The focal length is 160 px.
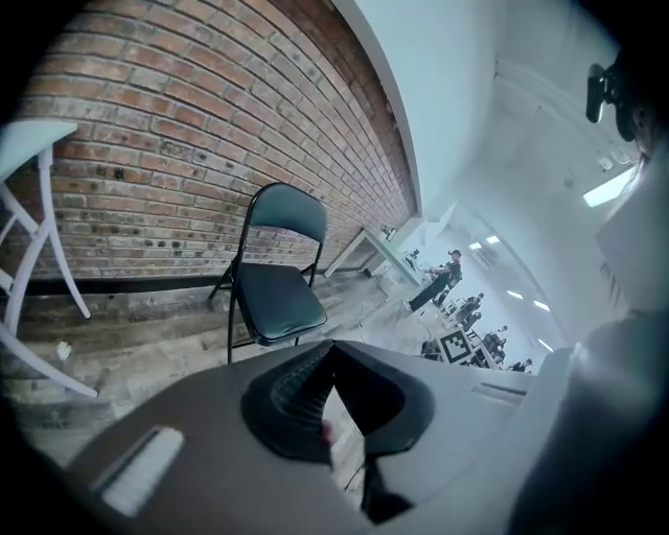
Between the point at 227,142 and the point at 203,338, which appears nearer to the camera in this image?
the point at 227,142

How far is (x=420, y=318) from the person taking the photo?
3.343 metres

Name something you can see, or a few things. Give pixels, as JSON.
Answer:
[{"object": "white wall", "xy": [470, 93]}]

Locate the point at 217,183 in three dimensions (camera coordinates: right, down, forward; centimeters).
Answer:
(-45.9, -32.3, 49.0)

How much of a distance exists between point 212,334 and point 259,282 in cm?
43.1

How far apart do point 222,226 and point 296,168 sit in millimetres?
448

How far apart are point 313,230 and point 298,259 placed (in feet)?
1.967

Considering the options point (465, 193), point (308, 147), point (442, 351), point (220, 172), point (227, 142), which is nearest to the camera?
point (442, 351)

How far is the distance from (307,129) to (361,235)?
1.195 metres

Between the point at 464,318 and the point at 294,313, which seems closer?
the point at 294,313

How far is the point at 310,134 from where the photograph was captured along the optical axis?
0.565 meters

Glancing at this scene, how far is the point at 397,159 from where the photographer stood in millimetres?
1048

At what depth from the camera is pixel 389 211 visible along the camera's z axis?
5.632 feet

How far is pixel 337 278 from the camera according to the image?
2.072 meters

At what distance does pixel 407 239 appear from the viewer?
257.9 centimetres

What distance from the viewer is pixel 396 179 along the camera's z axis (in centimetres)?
127.0

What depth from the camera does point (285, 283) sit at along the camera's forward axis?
29.36 inches

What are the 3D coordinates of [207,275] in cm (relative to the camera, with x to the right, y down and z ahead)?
(-76.3, 5.7, 78.8)
